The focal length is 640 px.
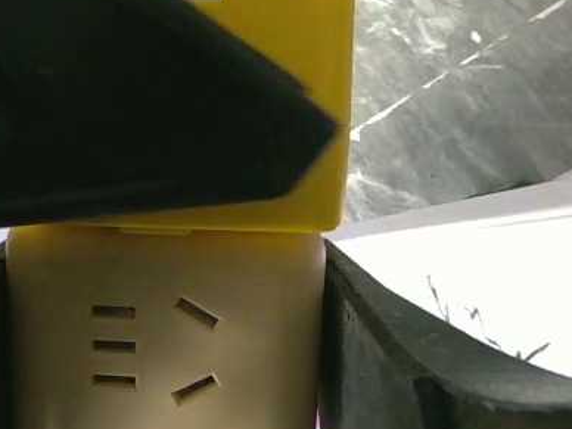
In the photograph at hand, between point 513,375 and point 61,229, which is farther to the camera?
point 61,229

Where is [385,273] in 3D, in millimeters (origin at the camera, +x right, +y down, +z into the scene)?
(38, 23, 262)

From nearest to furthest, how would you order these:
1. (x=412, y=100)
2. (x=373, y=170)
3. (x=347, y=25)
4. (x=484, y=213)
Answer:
(x=347, y=25)
(x=484, y=213)
(x=412, y=100)
(x=373, y=170)

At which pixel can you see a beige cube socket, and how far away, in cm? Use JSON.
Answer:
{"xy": [167, 406], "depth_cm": 11.1}

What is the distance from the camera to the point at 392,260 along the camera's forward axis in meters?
0.25

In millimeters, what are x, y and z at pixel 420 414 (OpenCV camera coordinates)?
(14, 22, 73)

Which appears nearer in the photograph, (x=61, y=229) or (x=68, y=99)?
(x=68, y=99)

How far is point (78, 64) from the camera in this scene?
0.07 m

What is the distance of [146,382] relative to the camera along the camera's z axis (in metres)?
0.11

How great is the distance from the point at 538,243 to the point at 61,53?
144mm

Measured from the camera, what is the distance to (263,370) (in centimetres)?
11.1

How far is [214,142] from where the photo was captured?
77 millimetres

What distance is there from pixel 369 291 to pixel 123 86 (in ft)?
0.19

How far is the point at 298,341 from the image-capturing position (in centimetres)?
11.2

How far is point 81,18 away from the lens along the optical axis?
6.8 cm

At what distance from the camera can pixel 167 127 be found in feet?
0.25

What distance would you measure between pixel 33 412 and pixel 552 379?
84 mm
